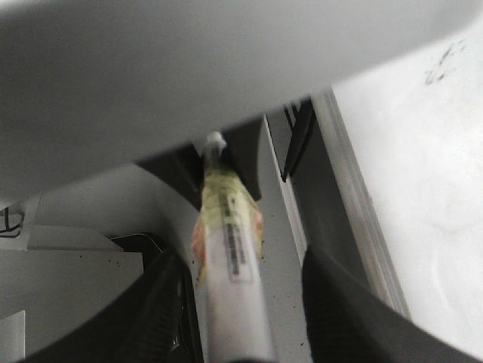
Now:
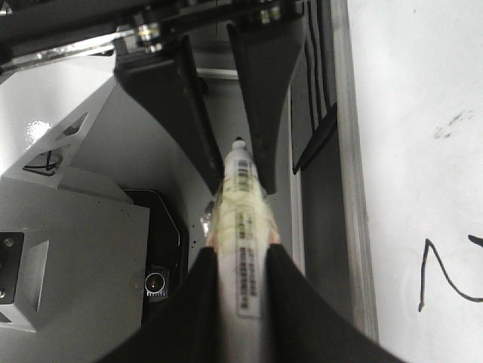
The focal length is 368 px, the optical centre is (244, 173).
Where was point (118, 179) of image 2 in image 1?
[103, 229]
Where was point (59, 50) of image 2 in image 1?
moved
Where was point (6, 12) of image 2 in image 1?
out of view
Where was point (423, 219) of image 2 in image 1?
[437, 183]
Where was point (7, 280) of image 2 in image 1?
out of view
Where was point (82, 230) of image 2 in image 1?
[65, 290]
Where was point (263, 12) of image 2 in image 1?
moved
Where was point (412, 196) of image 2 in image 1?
[417, 158]
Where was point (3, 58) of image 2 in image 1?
moved
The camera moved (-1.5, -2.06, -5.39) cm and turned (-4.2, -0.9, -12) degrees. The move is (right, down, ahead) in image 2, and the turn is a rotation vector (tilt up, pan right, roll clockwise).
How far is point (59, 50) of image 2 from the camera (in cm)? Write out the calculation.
Match in image 1: it moved, so can't triangulate
Estimated depth: about 12.2 cm
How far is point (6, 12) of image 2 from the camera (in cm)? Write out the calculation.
Match in image 1: out of view, so can't triangulate
Estimated depth: about 11.8 cm
